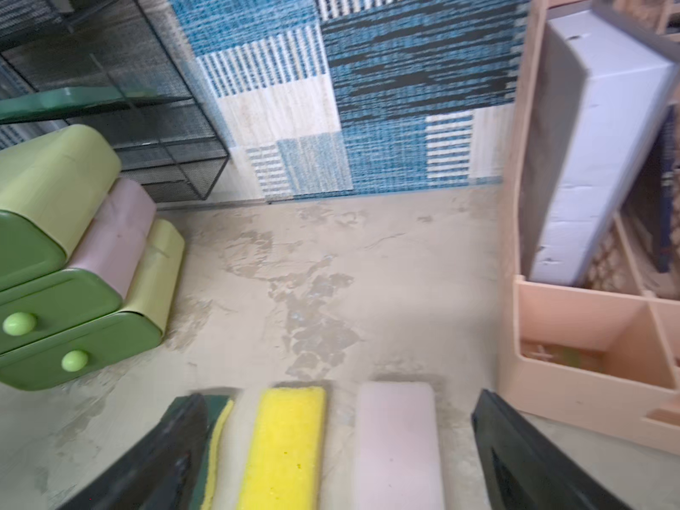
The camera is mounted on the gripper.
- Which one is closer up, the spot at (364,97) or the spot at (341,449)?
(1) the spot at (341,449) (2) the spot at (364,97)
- 1
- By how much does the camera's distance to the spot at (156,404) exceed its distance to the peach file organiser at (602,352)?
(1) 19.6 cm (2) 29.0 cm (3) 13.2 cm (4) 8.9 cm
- 4
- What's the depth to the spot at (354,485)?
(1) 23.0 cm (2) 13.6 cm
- 1
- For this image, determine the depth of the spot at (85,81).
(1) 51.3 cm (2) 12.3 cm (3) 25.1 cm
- 1
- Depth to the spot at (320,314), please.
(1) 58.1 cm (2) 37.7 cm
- 2
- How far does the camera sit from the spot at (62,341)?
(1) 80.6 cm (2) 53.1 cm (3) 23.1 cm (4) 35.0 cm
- 4
